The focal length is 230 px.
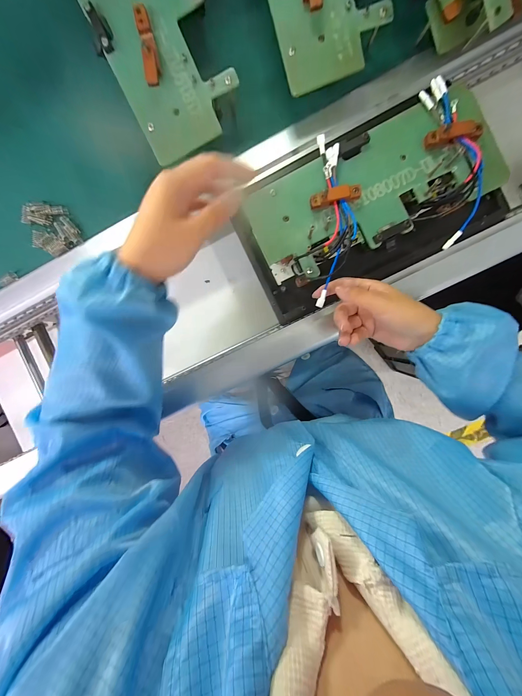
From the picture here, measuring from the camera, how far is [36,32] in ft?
1.022

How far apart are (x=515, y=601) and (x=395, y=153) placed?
0.407 meters

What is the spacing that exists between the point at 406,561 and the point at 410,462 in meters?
0.112

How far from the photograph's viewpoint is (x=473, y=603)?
0.122 metres

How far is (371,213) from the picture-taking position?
0.290 meters

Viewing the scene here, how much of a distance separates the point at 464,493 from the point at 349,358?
1.144ft

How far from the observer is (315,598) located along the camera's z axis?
144 millimetres

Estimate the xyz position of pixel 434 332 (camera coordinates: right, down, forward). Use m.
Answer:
(0.182, -0.016, 0.244)

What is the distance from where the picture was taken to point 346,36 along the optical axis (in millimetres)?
274

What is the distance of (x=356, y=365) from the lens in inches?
20.22

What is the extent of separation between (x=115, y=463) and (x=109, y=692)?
0.148 metres

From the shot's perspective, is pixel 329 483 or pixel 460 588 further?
pixel 329 483

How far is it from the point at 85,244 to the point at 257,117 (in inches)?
12.50

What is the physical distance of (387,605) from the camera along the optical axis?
5.41 inches

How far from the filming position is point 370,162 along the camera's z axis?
289 mm

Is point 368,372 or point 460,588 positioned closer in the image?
point 460,588

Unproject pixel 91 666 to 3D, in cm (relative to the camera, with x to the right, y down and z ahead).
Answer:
(-9.6, 18.0, 13.2)

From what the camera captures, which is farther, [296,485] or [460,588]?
[296,485]

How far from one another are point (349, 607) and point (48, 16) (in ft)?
2.328

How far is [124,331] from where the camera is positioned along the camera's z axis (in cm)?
20.8

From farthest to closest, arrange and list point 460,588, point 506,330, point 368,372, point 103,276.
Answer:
point 368,372
point 506,330
point 103,276
point 460,588

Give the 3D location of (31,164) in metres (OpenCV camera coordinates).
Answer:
(-0.355, -0.283, 0.360)

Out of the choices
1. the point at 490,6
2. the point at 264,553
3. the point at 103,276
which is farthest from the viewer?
the point at 490,6
